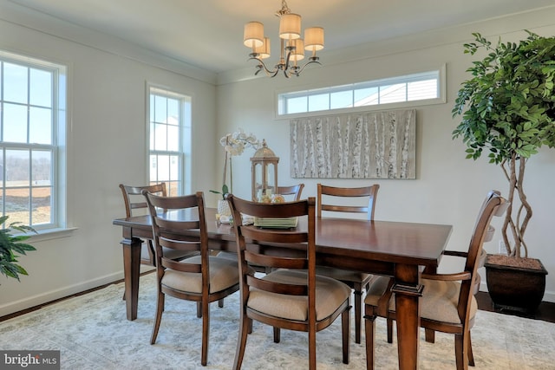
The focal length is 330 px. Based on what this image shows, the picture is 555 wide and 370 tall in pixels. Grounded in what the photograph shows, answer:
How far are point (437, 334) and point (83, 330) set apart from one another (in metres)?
2.54

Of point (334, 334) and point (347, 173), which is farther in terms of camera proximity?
point (347, 173)

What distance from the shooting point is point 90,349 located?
6.97 feet

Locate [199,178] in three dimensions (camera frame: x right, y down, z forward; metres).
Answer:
(-1.10, -0.10, 4.64)

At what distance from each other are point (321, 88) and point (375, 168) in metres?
1.19

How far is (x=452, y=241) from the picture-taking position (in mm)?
3334

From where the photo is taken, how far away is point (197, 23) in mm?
3174

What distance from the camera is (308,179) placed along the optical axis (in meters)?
4.11

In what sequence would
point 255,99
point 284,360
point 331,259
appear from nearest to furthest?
1. point 331,259
2. point 284,360
3. point 255,99

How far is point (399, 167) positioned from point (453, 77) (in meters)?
1.02

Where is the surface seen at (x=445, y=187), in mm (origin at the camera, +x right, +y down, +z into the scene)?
(1708, 26, 3340)

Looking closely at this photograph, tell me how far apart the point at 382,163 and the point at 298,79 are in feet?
4.96

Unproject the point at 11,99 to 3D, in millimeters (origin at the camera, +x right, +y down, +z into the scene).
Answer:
(-2261, -730, 2791)

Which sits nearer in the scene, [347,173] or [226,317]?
[226,317]

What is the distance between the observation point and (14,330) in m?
2.39

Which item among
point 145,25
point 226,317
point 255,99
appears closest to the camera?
point 226,317

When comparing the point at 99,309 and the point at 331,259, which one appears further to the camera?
the point at 99,309

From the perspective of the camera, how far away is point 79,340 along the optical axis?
7.36ft

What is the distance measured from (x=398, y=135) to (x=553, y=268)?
1828 millimetres

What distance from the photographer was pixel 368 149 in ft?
12.0

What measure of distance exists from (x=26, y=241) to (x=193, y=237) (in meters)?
1.79

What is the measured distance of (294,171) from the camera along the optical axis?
4.18 metres

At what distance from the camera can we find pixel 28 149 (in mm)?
2908
